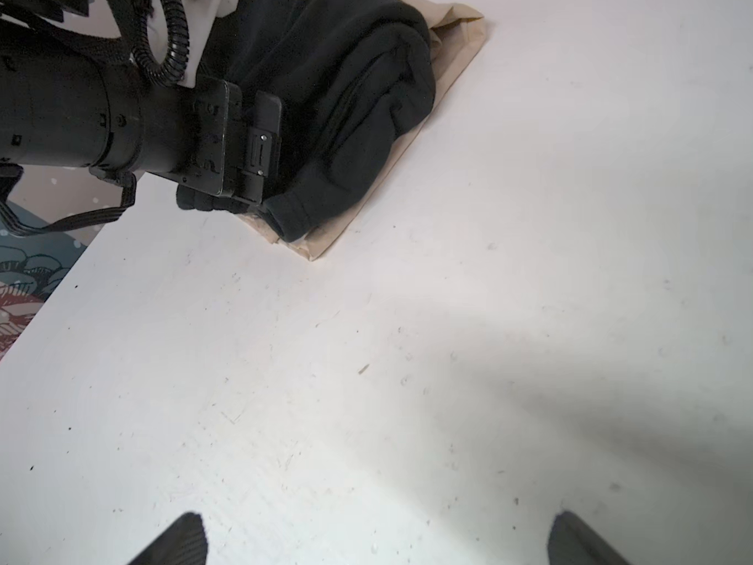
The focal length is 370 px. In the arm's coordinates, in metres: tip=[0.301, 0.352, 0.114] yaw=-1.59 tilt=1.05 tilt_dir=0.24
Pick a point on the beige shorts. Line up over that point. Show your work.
Beige shorts: at (455, 35)
Going straight down, the gripper lands at: (463, 537)
Offset right in the image ≈ 0.041 m (measured parallel to the ground, though from here the point appears left of the landing spot)
Offset up in the image ≈ 0.342 m
Image right, in the arm's axes = (cos(yaw), sin(yaw)) = (cos(-1.59), sin(-1.59)) = (-0.019, -1.000)
Image up, in the arm's axes = (-sin(yaw), cos(yaw)) = (1.000, -0.019)
Move = offset right · image right + offset up · image up = 0.041 · (-0.019, -1.000) + 0.342 · (1.000, -0.019) = (0.341, -0.047) m
New position = tip + move = (0.301, 0.352) + (0.341, -0.047) = (0.642, 0.305) m
Length of the move = √(0.341² + (-0.047)²) = 0.344 m
Already lined up (within 0.02 m)? 0.344 ≥ 0.02, so no
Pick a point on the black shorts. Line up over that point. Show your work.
Black shorts: at (354, 107)
Going straight down, the gripper lands at: (463, 537)
Offset right in the image ≈ -0.038 m
Offset up in the image ≈ 0.263 m
Image right, in the arm's axes = (cos(yaw), sin(yaw)) = (cos(-1.59), sin(-1.59)) = (-0.019, -1.000)
Image up, in the arm's axes = (-sin(yaw), cos(yaw)) = (1.000, -0.019)
Move = offset right · image right + offset up · image up = -0.038 · (-0.019, -1.000) + 0.263 · (1.000, -0.019) = (0.264, 0.033) m
New position = tip + move = (0.301, 0.352) + (0.264, 0.033) = (0.565, 0.385) m
Length of the move = √(0.264² + 0.033²) = 0.266 m
Already lined up (within 0.02 m)? 0.266 ≥ 0.02, so no
